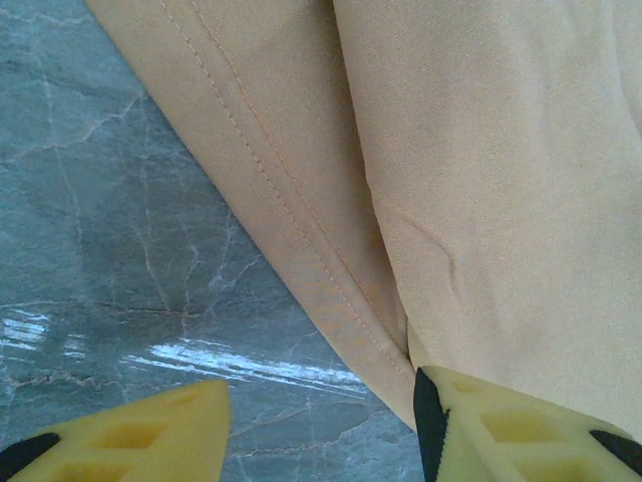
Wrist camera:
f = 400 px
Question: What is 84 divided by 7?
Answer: 12

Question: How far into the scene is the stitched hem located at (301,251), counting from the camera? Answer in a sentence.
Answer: In this image, the depth of the stitched hem located at (301,251) is roughly 117 mm.

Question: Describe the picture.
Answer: A tan piece of cloth with a stitched edge lies on a dark, veined surface, with two yellow gripper fingers at the bottom of the view.

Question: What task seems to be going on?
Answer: Handling or folding fabric

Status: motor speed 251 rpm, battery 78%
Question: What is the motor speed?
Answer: 251 rpm

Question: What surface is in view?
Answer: A dark grey-green, marble-look surface

